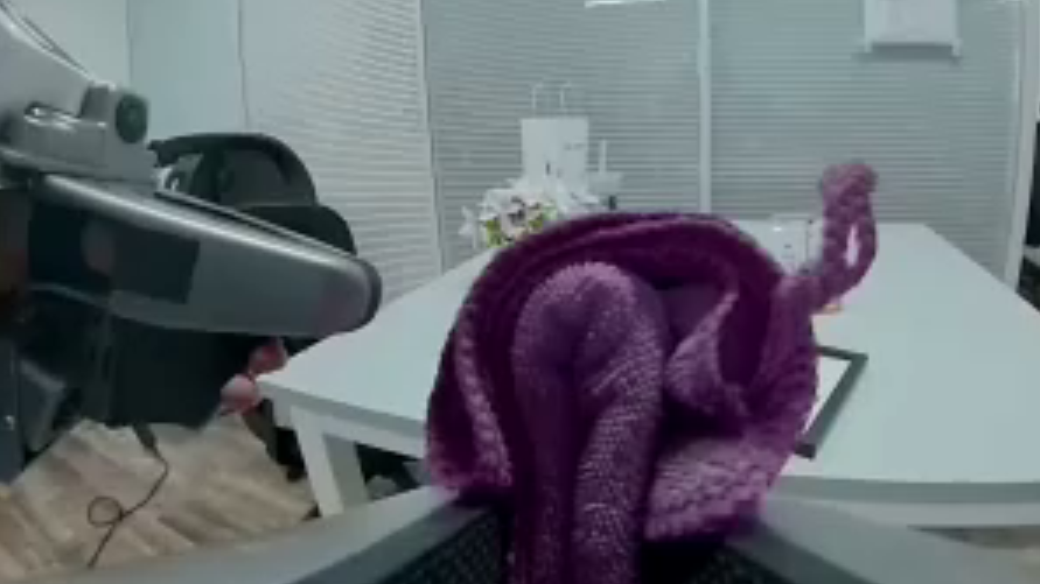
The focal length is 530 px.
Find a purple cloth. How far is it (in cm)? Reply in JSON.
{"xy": [628, 368], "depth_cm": 9.1}
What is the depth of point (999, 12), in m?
1.35
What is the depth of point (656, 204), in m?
1.82
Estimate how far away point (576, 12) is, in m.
1.75
